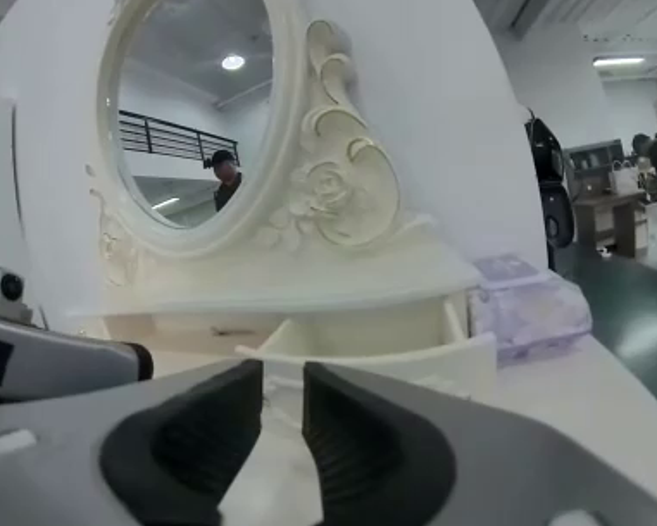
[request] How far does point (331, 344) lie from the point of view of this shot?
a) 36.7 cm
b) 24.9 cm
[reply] b)
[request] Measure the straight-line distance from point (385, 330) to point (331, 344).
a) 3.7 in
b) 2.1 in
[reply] b)
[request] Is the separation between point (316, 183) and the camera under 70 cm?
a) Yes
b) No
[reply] a)
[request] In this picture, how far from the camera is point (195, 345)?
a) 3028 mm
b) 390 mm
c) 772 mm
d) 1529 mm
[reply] b)
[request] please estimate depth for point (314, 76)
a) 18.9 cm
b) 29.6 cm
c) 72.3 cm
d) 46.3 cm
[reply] b)
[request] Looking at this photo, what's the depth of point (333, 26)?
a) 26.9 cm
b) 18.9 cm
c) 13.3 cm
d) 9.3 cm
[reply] a)
